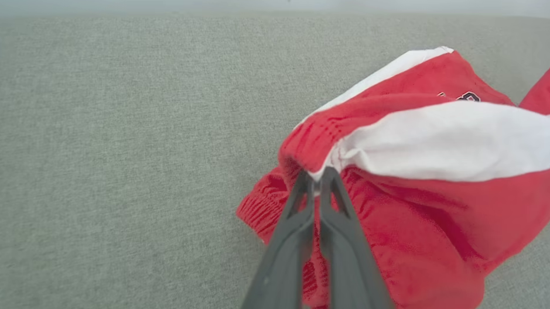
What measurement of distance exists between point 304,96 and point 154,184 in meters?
0.125

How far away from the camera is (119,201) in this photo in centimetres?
17.7

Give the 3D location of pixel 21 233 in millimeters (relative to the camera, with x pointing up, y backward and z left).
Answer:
(-42, -165, 134)

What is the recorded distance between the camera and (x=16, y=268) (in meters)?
0.157

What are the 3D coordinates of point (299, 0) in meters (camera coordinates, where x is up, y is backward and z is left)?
(0.247, -0.446, -0.038)

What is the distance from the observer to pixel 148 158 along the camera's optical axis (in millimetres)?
191

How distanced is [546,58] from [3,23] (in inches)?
23.62

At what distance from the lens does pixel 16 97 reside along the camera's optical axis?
205mm

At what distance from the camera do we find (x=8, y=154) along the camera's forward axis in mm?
184

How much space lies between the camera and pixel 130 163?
0.617 ft

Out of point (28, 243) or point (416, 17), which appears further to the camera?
point (416, 17)

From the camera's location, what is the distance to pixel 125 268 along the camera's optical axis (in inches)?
6.36

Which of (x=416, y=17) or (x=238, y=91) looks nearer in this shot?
(x=238, y=91)

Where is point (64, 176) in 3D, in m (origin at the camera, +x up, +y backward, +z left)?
(-0.013, -0.181, 0.122)

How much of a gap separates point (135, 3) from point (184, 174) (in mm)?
326

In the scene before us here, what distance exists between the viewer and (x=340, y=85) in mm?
242

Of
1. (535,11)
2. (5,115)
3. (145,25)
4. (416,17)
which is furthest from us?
(535,11)

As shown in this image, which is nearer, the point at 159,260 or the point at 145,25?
the point at 159,260

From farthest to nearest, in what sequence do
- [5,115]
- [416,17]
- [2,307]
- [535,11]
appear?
[535,11] → [416,17] → [5,115] → [2,307]

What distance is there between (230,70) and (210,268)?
0.149 meters

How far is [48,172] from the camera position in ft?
0.595

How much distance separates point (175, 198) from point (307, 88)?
5.13 inches
